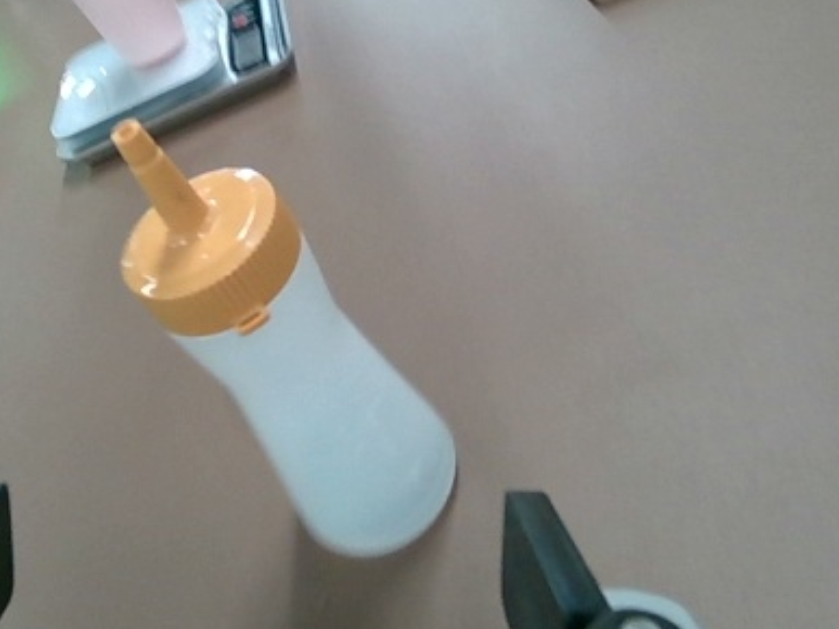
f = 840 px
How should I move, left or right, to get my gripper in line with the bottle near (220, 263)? left
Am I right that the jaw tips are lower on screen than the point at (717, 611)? no
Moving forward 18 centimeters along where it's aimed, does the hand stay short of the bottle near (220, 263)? no
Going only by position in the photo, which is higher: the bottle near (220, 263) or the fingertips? the bottle near (220, 263)
